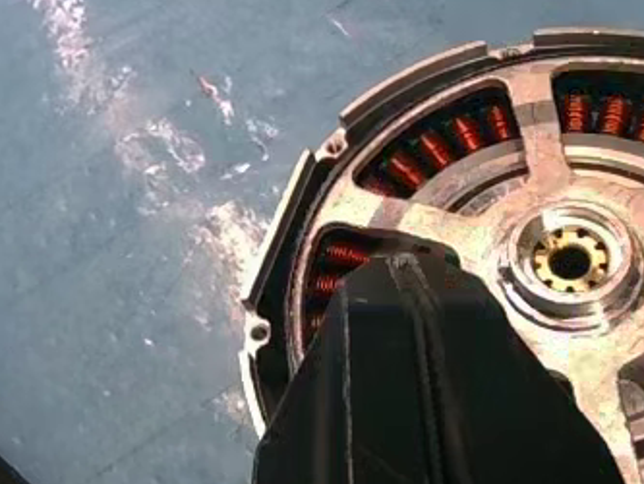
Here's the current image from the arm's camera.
Where in the image can you see the central hub?
(x=567, y=256)

what is distance of pixel (x=608, y=316) to the camera
(Unit: inches) A rough figure will do.
4

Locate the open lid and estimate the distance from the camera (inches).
Open lid not found.

